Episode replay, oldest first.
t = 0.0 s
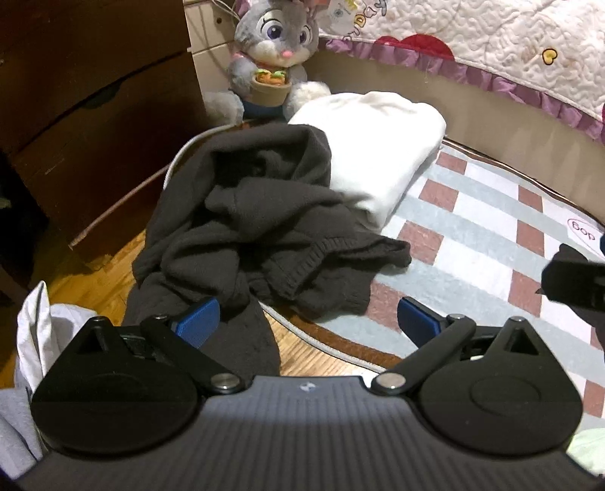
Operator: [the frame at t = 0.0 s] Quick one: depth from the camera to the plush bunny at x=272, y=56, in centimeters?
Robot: 53.3
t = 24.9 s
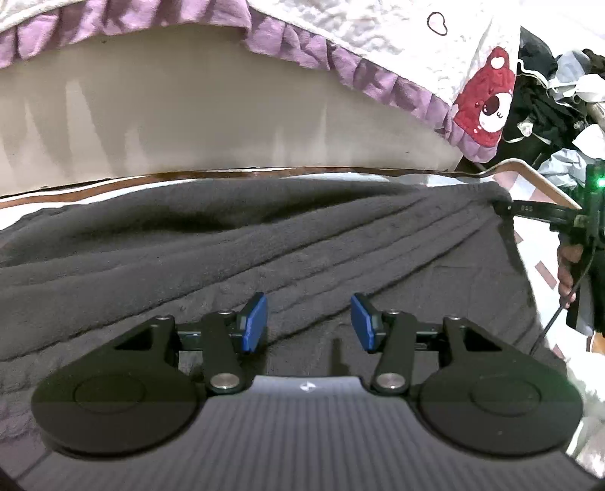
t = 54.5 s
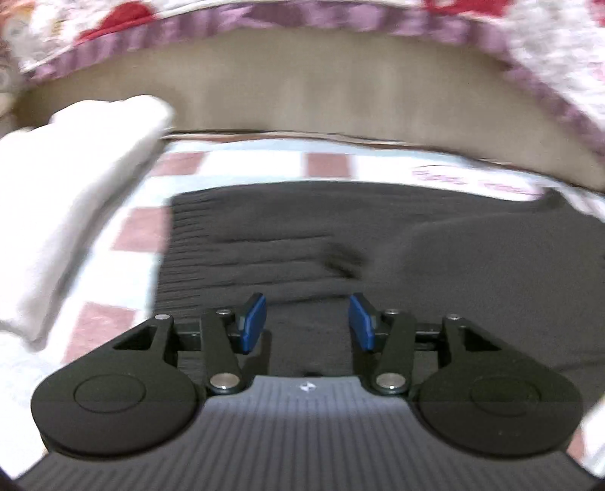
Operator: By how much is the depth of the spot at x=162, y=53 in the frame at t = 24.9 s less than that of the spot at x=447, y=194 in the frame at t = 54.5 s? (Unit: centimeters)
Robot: 6.8
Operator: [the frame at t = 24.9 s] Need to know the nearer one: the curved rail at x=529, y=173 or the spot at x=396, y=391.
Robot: spot at x=396, y=391
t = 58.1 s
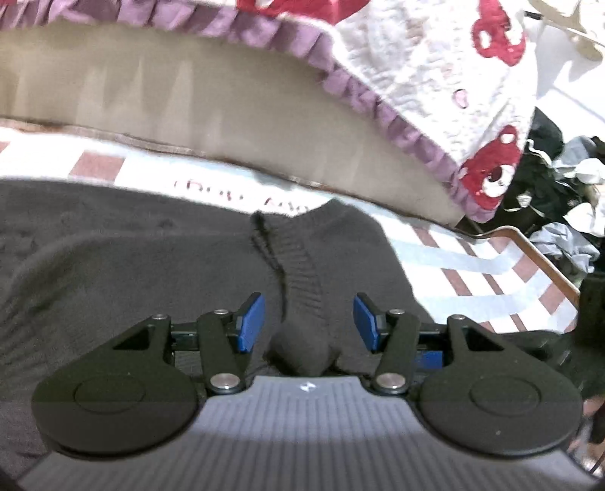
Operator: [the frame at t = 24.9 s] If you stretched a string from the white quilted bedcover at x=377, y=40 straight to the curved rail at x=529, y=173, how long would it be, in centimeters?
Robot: 56.8
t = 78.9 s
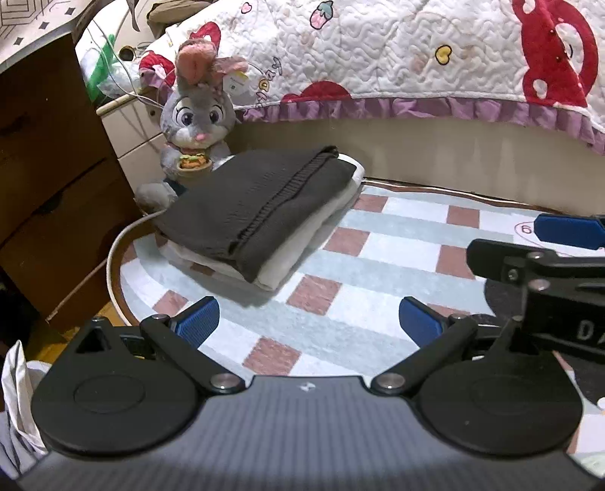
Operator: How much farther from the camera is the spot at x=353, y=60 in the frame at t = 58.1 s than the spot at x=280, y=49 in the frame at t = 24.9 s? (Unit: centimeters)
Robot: 8.5
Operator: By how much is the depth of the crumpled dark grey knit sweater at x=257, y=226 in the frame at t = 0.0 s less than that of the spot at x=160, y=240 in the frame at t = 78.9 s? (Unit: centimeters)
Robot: 29.1
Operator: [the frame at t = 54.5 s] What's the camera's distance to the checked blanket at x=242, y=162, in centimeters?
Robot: 35.6
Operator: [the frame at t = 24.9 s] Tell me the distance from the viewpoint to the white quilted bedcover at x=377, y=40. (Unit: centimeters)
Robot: 31.0
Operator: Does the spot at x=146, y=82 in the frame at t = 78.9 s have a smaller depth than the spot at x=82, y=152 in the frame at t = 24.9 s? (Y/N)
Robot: N
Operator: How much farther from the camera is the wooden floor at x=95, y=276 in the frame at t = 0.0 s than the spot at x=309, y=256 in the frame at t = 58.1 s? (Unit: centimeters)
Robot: 13.5
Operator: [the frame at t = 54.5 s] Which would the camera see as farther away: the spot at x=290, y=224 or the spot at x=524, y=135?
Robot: spot at x=524, y=135
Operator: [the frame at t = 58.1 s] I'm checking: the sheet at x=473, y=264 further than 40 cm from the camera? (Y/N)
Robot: Y
